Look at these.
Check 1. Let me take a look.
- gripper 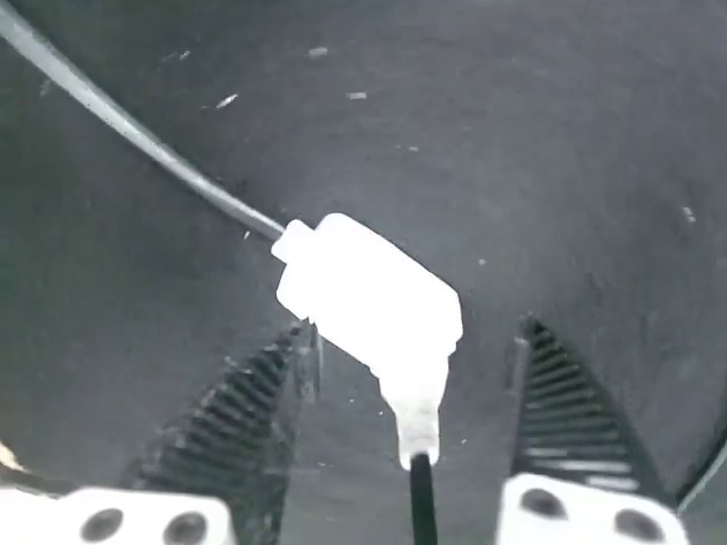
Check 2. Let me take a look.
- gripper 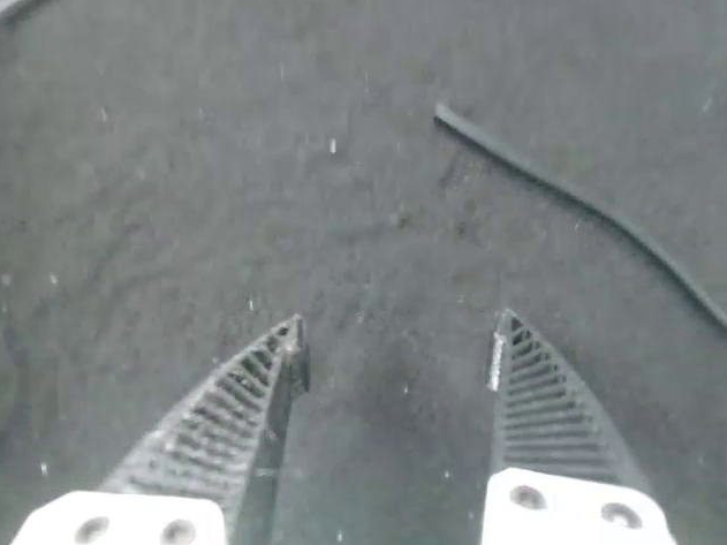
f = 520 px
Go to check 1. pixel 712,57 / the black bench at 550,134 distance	40 mm
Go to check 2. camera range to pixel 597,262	162 mm
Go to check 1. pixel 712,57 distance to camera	126 mm
